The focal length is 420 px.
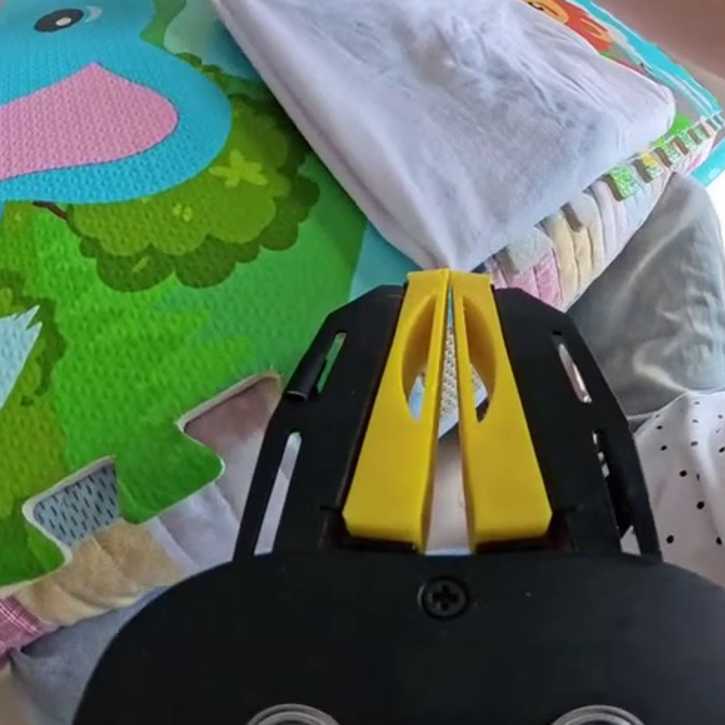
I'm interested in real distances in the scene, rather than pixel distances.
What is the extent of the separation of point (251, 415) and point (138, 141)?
6.50 inches

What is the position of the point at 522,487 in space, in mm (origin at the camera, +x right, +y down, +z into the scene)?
(26, 23, 68)

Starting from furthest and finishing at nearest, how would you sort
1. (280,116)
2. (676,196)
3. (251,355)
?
(676,196)
(280,116)
(251,355)

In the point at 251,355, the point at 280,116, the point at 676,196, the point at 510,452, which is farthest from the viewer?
the point at 676,196

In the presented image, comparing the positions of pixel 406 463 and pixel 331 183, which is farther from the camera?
pixel 331 183

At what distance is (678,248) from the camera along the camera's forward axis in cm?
41.5

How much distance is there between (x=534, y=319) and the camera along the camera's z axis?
94 mm

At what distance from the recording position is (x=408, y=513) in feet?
0.227

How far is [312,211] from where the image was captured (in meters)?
0.211

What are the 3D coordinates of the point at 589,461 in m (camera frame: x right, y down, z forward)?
(0.040, 0.020, 0.067)

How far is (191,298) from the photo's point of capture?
7.07 inches

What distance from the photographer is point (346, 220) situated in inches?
8.39

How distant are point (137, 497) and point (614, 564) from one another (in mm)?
159

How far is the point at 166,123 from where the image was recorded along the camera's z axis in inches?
8.31

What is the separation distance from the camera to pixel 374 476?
75mm

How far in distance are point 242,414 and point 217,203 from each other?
0.104m

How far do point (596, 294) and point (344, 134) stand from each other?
420mm

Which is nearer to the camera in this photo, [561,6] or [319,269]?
[319,269]

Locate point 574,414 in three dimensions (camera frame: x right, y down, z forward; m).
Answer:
(0.041, 0.012, 0.075)

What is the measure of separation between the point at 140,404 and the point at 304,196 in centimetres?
13.2

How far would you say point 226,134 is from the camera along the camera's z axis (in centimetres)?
21.7

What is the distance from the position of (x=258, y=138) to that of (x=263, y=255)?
85 millimetres

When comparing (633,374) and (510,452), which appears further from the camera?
(633,374)
